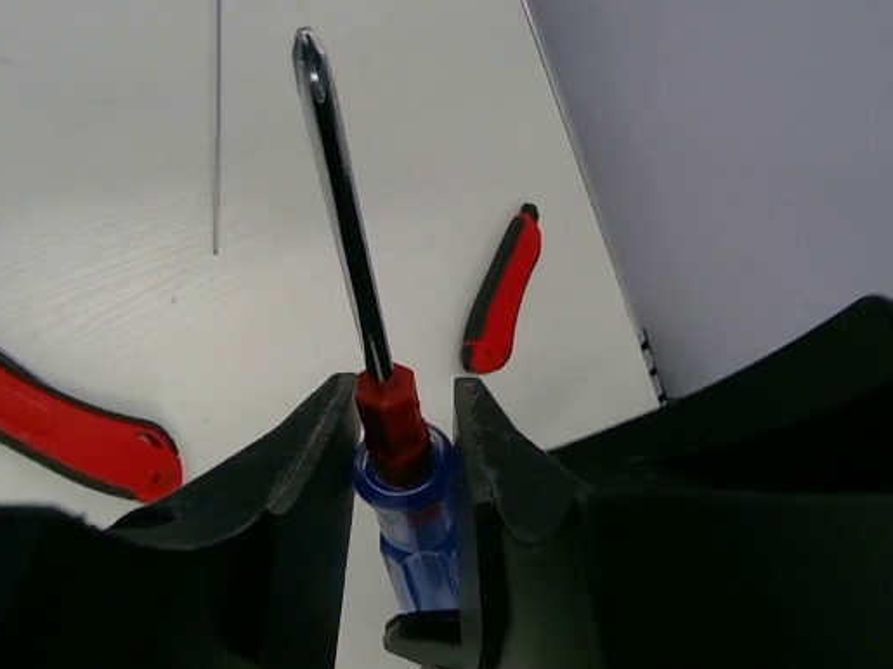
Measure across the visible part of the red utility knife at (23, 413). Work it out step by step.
Physical size ~ 3.1 cm
Endpoints: (9, 446), (38, 382)
Size in pixels = sqrt((38 - 9)**2 + (446 - 382)**2) = 70 px
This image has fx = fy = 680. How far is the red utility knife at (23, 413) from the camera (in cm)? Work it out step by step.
Distance = focal length * physical size / size in pixels = 680 * 3.1 / 70 = 30.1 cm
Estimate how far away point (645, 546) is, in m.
0.03
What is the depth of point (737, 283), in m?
0.60
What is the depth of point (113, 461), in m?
0.32
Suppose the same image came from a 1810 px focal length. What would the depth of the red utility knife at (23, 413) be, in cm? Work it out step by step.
Distance = focal length * physical size / size in pixels = 1810 * 3.1 / 70 = 80.2 cm
